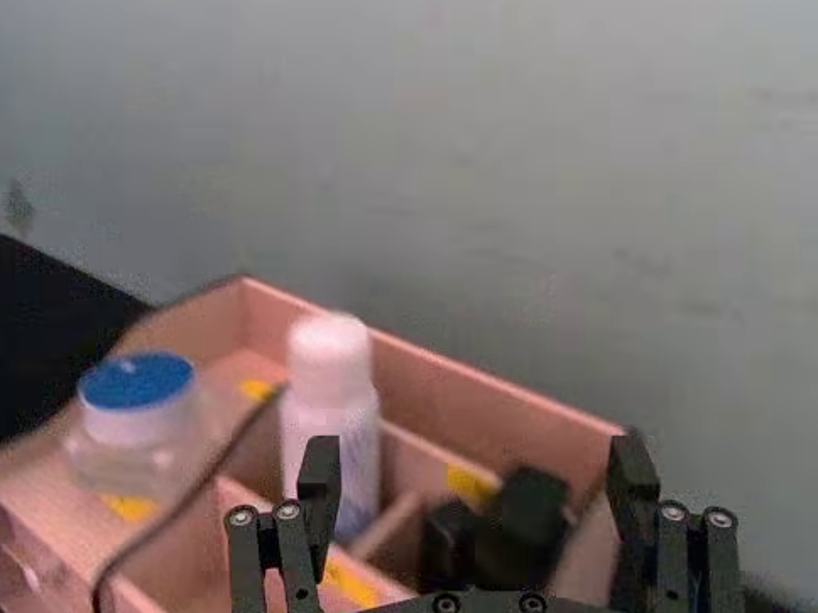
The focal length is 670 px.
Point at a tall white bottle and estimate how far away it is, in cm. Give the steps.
Position in the image: (330, 399)
Opposite edges: (283, 428), (377, 428)
Apparent size = 377 − 283 = 94 px
Real size ≈ 4.1 cm
Distance from the camera = focal length × real size ÷ apparent size = 670 × 4.1 ÷ 94 = 29.2 cm
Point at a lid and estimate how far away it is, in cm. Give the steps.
Position in the image: (134, 397)
Opposite edges: (80, 400), (191, 400)
Apparent size = 191 − 80 = 111 px
Real size ≈ 5.0 cm
Distance from the camera = focal length × real size ÷ apparent size = 670 × 5.0 ÷ 111 = 30.2 cm
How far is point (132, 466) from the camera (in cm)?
31.5
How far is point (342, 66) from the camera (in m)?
0.462
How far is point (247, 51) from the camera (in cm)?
50.7
